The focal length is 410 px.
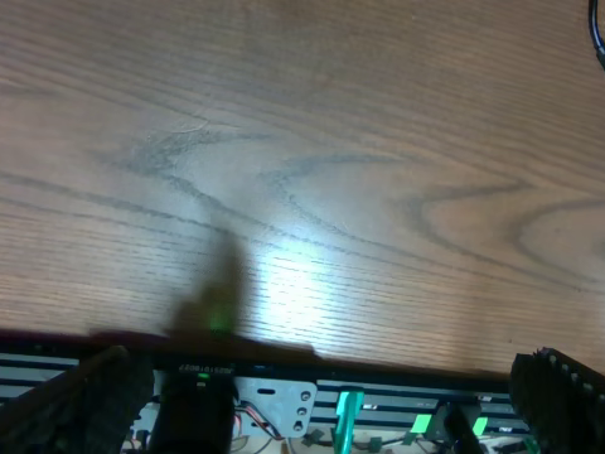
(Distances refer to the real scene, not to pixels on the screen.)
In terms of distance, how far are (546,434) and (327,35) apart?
26.3cm

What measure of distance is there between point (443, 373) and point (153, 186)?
32.4cm

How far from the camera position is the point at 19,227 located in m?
0.321

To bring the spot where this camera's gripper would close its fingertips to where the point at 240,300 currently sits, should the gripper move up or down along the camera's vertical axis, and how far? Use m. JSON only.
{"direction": "down", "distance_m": 0.030}

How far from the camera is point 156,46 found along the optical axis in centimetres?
27.5

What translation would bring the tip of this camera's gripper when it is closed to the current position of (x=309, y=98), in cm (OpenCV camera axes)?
(-0.1, -12.5, 19.7)

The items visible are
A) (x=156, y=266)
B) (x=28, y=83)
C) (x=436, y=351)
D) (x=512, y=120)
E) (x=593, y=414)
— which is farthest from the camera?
(x=436, y=351)

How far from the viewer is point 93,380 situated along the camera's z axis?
0.078m

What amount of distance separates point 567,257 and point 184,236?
1.109ft

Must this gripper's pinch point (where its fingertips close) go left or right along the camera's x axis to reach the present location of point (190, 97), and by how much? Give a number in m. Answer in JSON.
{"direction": "left", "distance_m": 0.083}

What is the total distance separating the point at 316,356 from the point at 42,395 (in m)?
0.335

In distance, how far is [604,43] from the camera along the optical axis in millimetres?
284

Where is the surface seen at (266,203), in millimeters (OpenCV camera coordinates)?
(-27, -18, 323)

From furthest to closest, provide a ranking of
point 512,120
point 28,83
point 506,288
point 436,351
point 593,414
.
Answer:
point 436,351 > point 506,288 > point 512,120 > point 28,83 > point 593,414

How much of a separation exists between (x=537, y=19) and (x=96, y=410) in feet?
1.110

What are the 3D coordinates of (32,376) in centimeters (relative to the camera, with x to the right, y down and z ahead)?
(-22.3, 12.4, 35.3)

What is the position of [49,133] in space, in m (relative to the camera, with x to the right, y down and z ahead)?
(-0.174, -0.065, 0.295)

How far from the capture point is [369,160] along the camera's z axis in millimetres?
313

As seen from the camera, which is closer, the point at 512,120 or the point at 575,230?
the point at 512,120

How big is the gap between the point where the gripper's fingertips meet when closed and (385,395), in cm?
32.7

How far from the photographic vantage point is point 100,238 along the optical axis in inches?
12.91

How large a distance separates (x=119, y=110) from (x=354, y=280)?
22.3 cm

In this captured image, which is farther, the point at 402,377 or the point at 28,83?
the point at 402,377

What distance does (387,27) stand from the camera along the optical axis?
276mm

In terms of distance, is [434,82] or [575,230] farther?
[575,230]

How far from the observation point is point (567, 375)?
2.91 inches

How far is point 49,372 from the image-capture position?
0.353 metres
